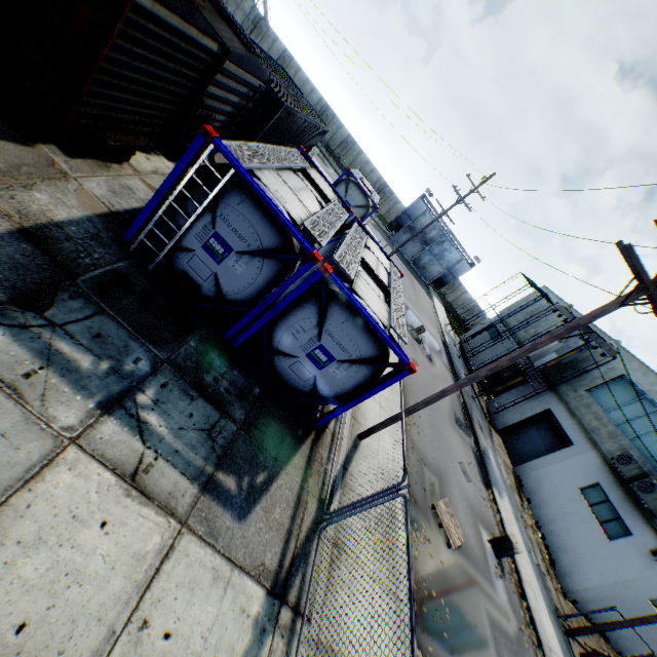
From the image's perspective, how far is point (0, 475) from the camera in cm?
359

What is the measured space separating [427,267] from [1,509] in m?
45.2

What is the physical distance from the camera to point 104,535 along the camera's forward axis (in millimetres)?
3979

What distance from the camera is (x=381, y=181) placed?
40562 mm

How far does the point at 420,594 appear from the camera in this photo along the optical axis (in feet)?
26.6

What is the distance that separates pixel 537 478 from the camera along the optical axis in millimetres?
20219

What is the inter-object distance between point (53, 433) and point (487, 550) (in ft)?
47.3

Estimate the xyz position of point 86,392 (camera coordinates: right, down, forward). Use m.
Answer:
(-3.47, 0.92, 4.71)

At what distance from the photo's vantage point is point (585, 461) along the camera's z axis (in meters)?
19.1

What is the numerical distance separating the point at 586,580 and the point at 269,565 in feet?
59.3

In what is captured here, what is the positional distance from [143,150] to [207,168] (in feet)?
16.3

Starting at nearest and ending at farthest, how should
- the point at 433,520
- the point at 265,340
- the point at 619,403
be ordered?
the point at 265,340 < the point at 433,520 < the point at 619,403

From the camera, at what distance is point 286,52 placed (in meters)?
36.5

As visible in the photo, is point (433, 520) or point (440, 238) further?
point (440, 238)

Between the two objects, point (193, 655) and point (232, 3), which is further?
point (232, 3)

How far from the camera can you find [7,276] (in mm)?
4770

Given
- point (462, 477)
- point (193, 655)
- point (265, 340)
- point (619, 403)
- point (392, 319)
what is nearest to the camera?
point (193, 655)

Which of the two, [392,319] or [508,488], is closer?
[392,319]

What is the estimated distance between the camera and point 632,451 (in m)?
17.7

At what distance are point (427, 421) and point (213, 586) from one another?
40.8 feet

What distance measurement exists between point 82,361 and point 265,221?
377 cm

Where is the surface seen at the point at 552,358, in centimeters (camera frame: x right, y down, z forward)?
(1537, 208, 2252)

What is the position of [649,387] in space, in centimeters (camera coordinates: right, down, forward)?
(1913, 352, 1959)
